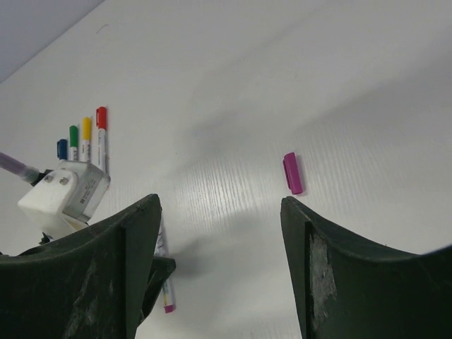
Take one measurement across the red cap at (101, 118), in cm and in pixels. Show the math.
Physical size ≈ 3.7 cm
Edge pixels: (101, 106), (101, 128)
Size in the image = 128 − 106 = 22 px
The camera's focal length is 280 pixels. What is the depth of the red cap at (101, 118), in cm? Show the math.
Distance from the camera = focal length × physical size / size in the image = 280 × 3.7 / 22 = 47.1 cm
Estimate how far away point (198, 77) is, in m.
0.379
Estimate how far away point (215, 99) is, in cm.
35.7
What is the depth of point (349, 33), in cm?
29.1
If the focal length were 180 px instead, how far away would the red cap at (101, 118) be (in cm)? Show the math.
Distance from the camera = focal length × physical size / size in the image = 180 × 3.7 / 22 = 30.3 cm
